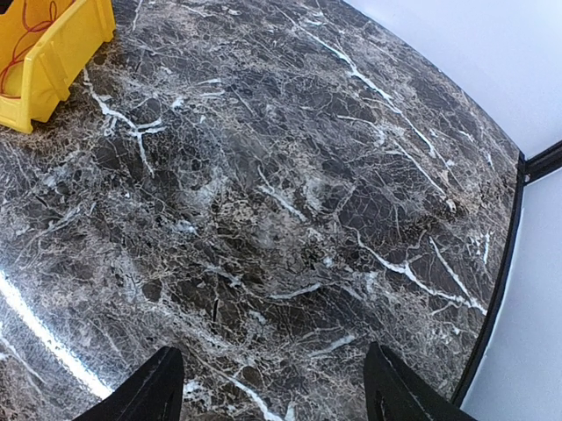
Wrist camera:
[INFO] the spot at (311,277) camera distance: 235 mm
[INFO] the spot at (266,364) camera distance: 206 mm
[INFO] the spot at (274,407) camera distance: 196 mm
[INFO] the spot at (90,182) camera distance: 220 mm
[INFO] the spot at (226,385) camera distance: 195 mm
